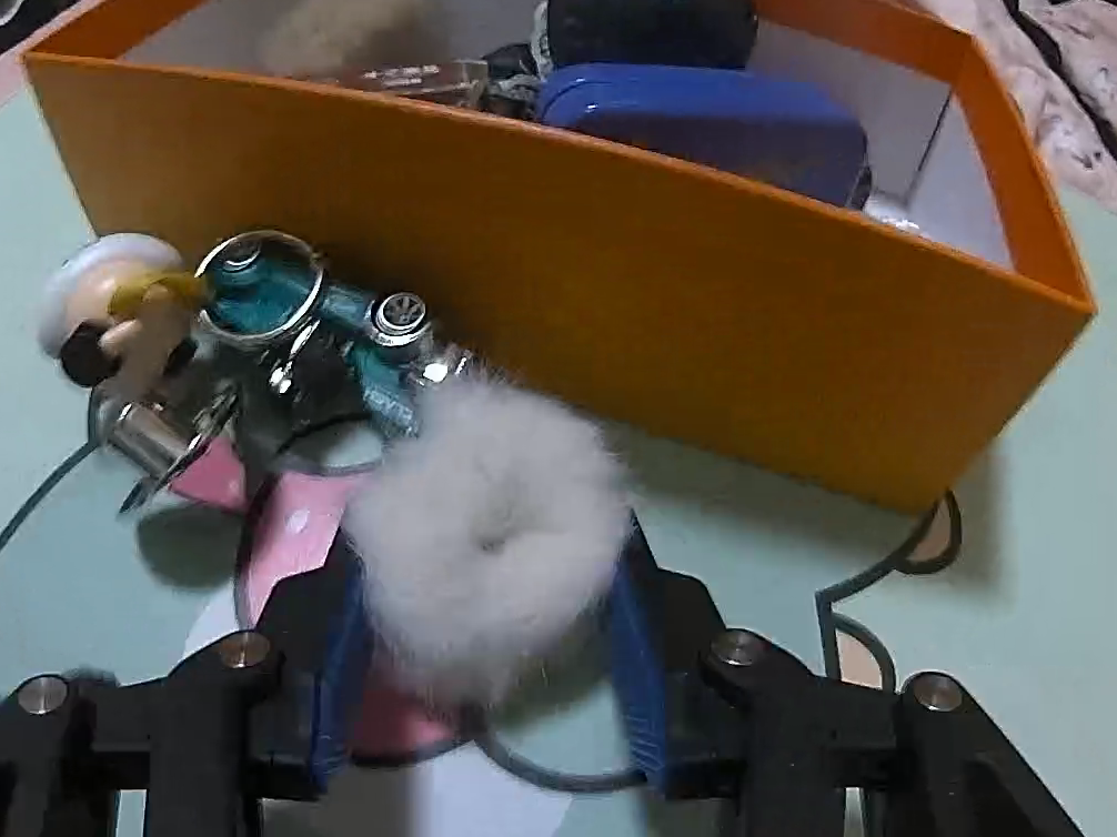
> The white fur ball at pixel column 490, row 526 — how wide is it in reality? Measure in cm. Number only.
3.9
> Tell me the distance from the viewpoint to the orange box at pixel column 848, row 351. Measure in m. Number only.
0.103
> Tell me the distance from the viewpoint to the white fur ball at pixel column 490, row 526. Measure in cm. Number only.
10.4
